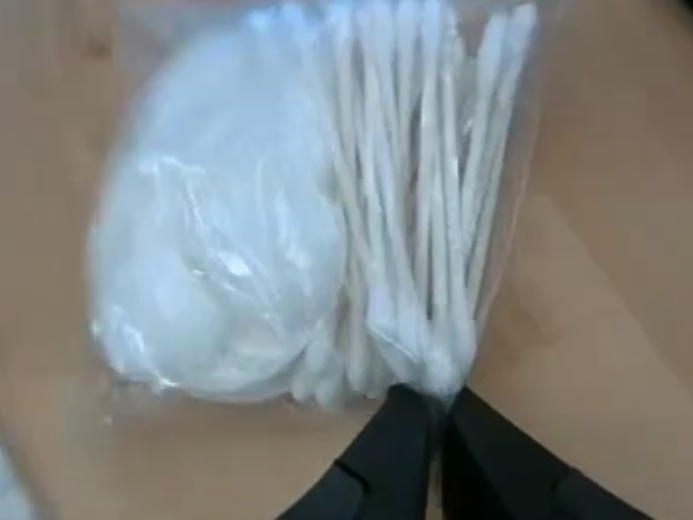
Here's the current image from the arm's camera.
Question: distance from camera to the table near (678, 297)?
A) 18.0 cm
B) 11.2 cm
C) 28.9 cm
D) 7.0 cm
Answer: B

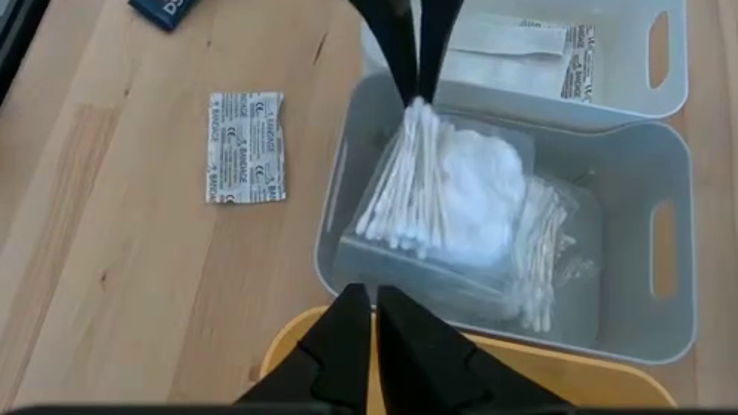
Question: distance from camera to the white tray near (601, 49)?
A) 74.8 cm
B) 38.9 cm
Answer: B

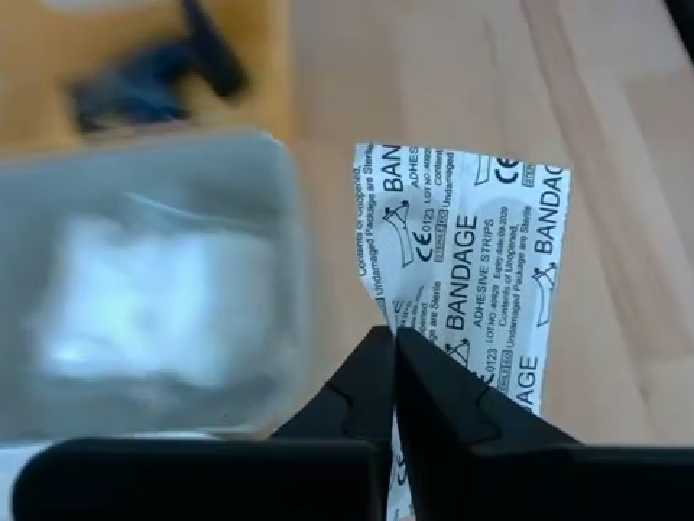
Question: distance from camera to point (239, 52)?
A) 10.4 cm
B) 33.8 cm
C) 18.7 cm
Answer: B

